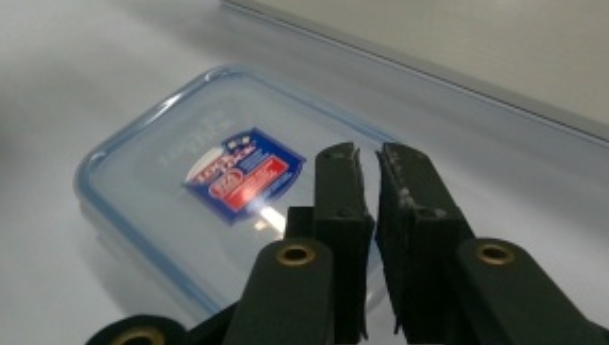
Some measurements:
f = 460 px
the spot at pixel (311, 107) camera depth (millimetres):
188
the spot at pixel (107, 277) depth (from camera) (millimetres):
219
the spot at pixel (137, 186) depth (millimetres):
178
the spot at pixel (597, 9) distance to camera (millimetres):
255
